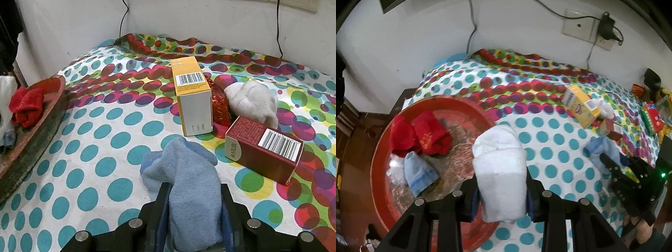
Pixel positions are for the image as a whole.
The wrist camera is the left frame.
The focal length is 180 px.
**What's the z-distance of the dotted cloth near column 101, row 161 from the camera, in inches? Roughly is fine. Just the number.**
7

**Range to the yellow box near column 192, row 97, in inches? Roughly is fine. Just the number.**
6

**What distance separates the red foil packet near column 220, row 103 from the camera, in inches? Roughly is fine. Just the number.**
7

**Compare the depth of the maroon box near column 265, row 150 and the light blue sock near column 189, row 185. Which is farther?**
maroon box

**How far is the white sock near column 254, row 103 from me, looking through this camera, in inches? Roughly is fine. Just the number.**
6

